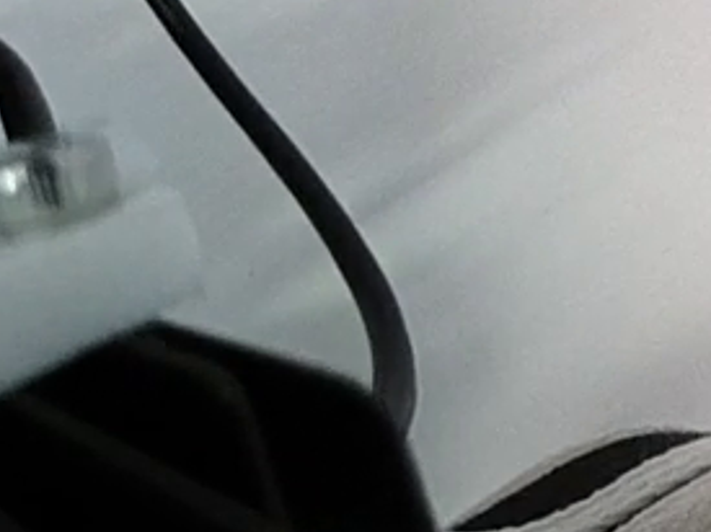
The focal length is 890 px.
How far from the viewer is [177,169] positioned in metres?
0.24

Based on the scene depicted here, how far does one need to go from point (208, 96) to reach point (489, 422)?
12.7cm

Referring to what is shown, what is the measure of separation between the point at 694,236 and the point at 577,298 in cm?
3.7

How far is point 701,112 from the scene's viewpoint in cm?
23.9

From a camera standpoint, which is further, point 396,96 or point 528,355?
point 396,96

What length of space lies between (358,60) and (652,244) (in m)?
0.10

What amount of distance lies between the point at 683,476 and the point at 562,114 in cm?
15.1

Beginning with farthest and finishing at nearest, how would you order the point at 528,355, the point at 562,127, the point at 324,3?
the point at 324,3, the point at 562,127, the point at 528,355

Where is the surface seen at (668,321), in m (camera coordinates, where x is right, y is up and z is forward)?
(0.076, -0.012, 0.207)

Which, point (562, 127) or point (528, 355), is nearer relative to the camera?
point (528, 355)

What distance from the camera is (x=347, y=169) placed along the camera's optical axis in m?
0.24

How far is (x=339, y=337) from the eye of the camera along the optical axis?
0.697ft

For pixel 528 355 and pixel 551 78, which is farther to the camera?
pixel 551 78

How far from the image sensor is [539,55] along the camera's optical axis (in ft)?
0.84

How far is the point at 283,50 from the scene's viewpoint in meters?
0.27

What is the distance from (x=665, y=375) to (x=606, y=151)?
6.6 cm

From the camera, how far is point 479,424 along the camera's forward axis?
19.7cm

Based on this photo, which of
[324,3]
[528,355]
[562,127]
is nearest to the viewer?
[528,355]

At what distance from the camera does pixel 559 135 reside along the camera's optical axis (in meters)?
0.24

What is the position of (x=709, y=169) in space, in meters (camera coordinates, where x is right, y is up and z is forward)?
(0.096, 0.027, 0.229)

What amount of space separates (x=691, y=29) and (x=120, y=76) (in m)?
0.18

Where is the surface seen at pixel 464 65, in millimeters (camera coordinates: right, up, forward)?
(32, 58, 255)

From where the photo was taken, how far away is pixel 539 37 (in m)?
0.26
